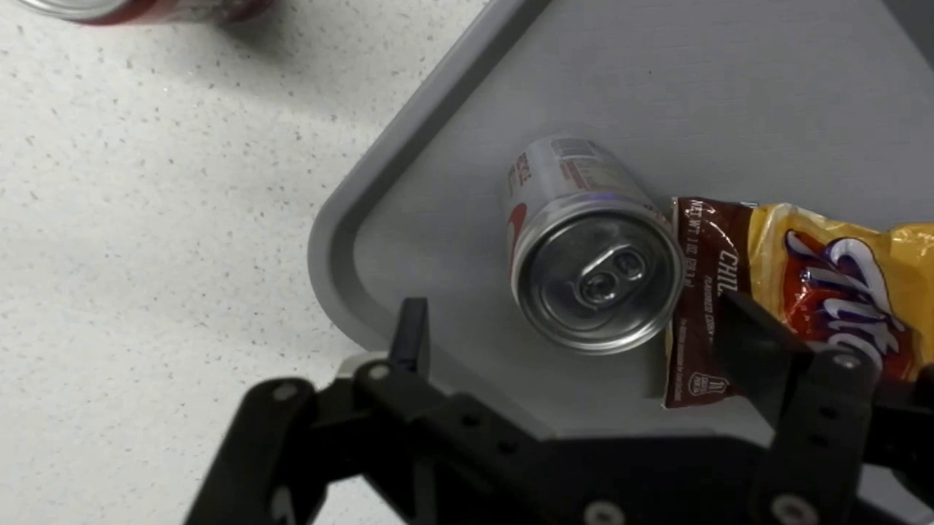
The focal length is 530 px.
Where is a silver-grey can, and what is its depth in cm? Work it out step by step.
Location: (592, 243)
Edge pixels: (508, 250), (675, 238)
Span in pixels = √((675 − 508)² + (250 − 238)²) = 167 px
Actual span ≈ 5.3 cm
Distance = focal length × actual span / span in pixels = 530 × 5.3 / 167 = 16.8 cm
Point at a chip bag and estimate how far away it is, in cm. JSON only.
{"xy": [838, 275], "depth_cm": 24.1}
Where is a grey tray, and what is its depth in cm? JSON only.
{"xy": [754, 100], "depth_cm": 25.0}
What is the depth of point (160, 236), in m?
0.282
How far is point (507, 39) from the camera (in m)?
0.233
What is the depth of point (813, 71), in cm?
24.5
